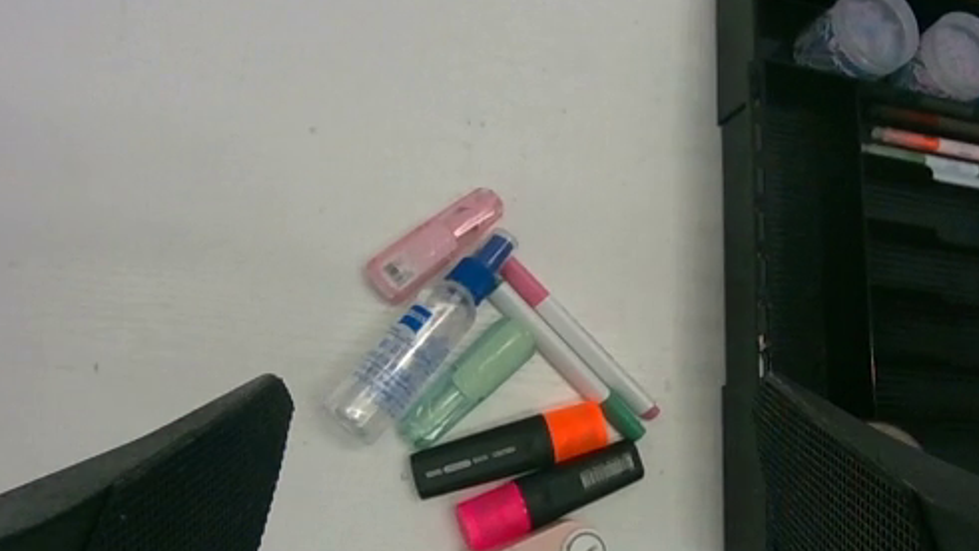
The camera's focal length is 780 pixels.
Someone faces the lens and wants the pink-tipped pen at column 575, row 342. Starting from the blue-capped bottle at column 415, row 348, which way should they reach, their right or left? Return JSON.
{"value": "left"}
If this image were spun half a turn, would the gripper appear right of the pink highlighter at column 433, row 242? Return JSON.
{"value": "no"}
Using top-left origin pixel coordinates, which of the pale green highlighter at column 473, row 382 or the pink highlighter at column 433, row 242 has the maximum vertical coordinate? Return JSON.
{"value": "the pale green highlighter"}
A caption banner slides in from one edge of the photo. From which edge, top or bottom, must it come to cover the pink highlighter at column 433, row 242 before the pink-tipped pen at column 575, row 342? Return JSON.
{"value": "top"}
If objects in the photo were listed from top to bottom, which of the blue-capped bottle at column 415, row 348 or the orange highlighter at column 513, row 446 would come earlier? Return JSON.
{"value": "the blue-capped bottle"}
